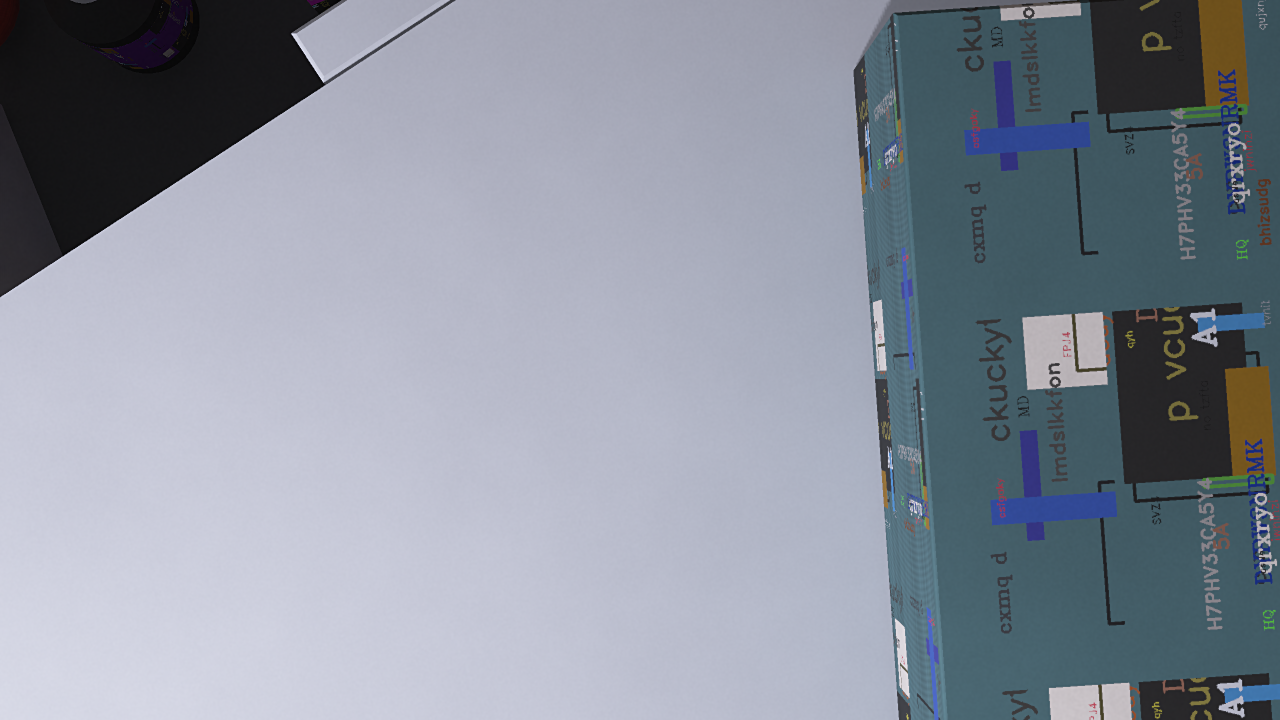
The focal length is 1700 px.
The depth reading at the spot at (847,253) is 39.9 cm.
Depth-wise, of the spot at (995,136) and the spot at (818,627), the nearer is the spot at (995,136).
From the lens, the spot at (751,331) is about 39.9 cm away.
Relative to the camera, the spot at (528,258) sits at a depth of 39.9 cm.
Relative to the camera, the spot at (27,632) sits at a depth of 39.8 cm.
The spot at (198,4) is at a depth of 100.8 cm.
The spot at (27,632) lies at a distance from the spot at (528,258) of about 14.7 cm.
